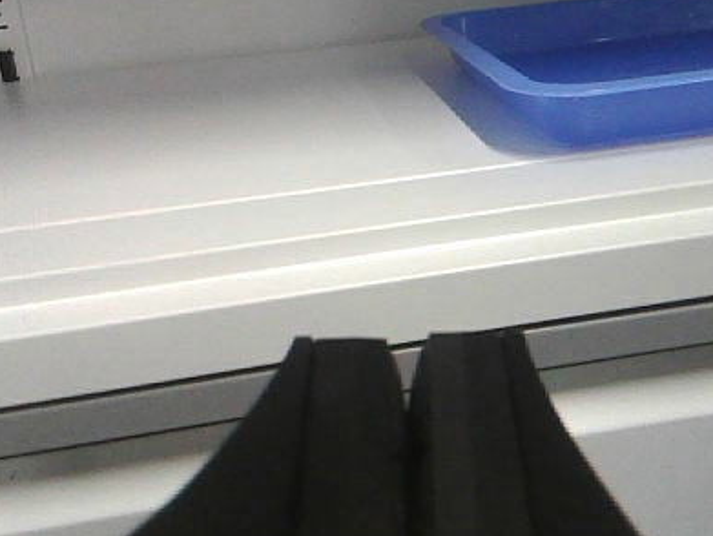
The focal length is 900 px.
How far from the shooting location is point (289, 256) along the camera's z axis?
1.072 ft

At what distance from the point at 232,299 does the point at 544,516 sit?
233 millimetres

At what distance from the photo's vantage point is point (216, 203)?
15.00 inches

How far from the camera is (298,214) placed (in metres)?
0.361

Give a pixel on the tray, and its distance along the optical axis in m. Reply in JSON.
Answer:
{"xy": [664, 90], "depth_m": 0.371}

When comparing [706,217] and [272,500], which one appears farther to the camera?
[706,217]

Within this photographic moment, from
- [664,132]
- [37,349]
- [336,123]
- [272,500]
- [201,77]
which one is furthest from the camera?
[201,77]

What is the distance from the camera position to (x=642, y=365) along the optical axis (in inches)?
13.56

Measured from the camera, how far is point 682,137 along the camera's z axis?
1.300 ft

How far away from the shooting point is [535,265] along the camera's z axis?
312 mm

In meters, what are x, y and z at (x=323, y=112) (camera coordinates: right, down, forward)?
(-0.019, -0.089, 0.513)

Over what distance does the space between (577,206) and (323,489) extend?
262 millimetres

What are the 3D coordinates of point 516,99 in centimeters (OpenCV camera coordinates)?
(7.2, -7.5, 39.4)

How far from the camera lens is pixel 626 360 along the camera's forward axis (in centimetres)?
34.3

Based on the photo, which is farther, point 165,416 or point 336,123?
point 336,123

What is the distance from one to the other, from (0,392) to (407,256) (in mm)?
141

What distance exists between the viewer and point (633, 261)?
31.6cm
